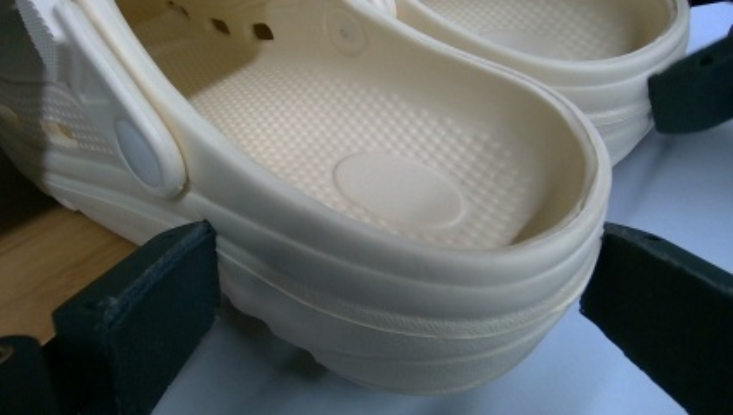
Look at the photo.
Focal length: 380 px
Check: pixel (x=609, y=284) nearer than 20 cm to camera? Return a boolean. True
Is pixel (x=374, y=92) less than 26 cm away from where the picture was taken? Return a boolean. True
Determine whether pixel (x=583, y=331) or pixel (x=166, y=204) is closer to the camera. Pixel (x=166, y=204)
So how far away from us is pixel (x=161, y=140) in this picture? Approximately 7.2 cm
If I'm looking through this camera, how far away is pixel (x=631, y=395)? Approximately 12.7 cm
